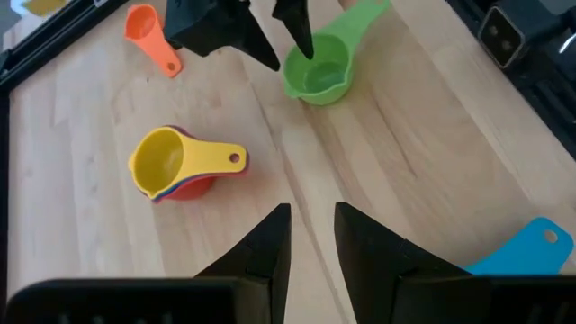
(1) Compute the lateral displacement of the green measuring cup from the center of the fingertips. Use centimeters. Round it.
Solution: right by 2
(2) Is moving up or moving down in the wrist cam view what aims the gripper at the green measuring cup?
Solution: up
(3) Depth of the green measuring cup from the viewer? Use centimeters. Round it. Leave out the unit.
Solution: 33
